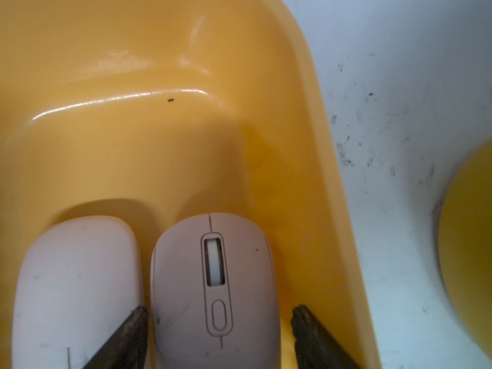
The side-to-side move that centers the gripper on the white mouse at (215, 314) is 0.3 centimetres left.
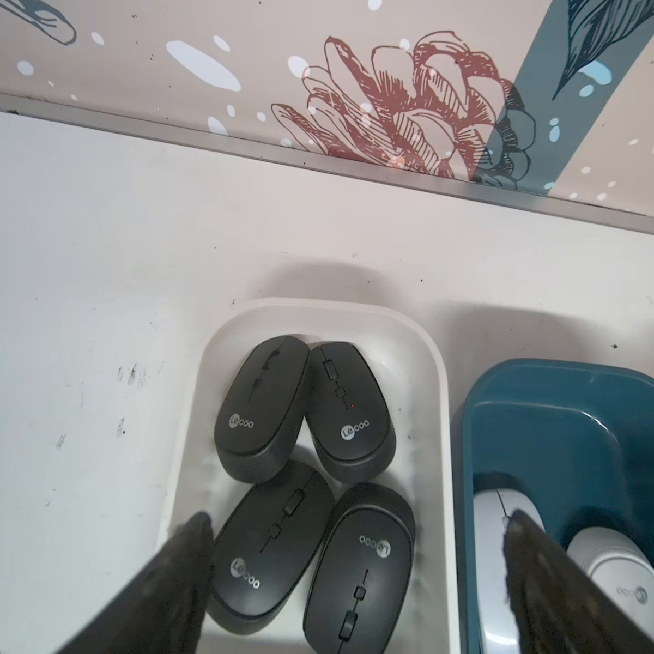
The side-to-side move that centers the gripper on the white rounded plastic box at (397, 346) is 3.1 centimetres right.
